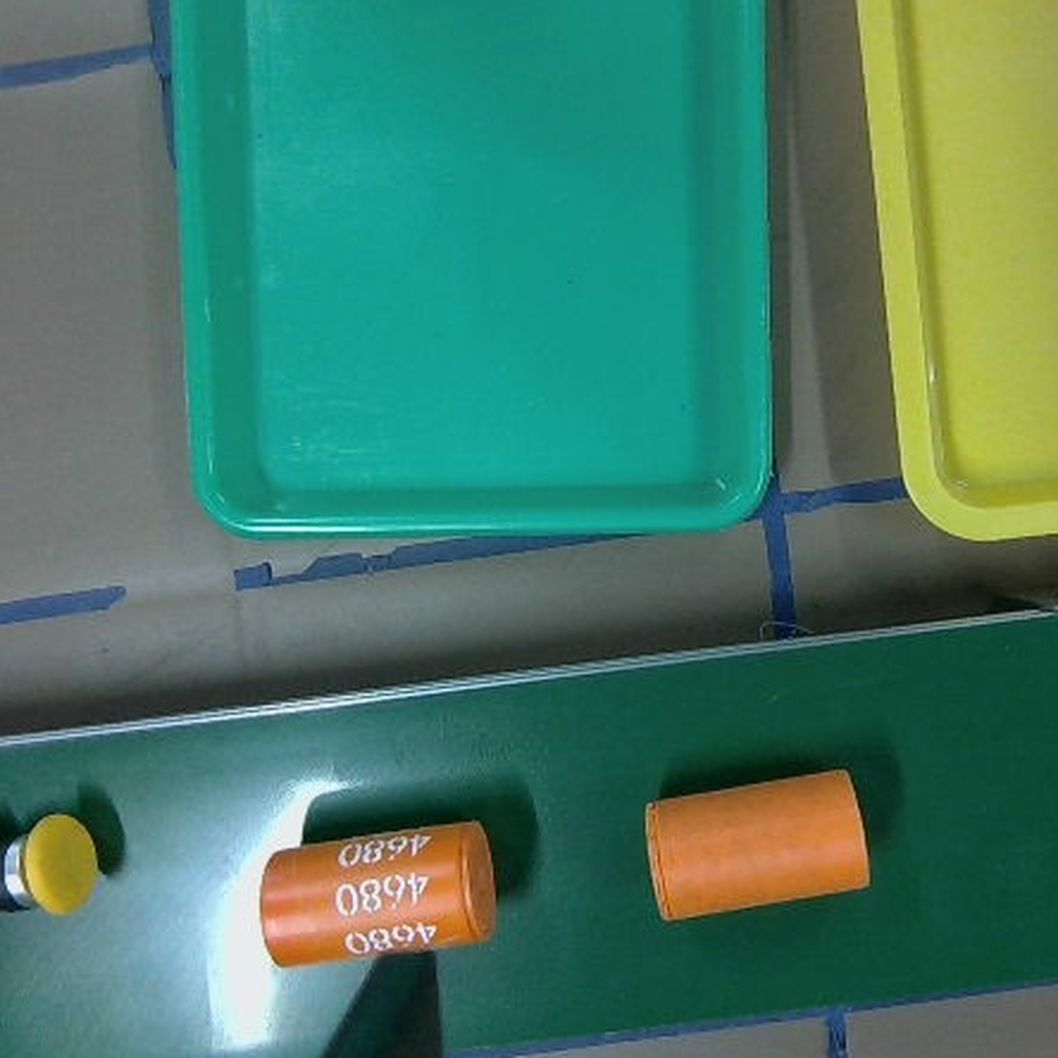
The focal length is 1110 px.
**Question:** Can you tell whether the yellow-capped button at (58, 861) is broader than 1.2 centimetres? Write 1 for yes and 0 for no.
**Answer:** 1

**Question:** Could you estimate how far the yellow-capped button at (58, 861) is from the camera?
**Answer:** about 43.4 centimetres

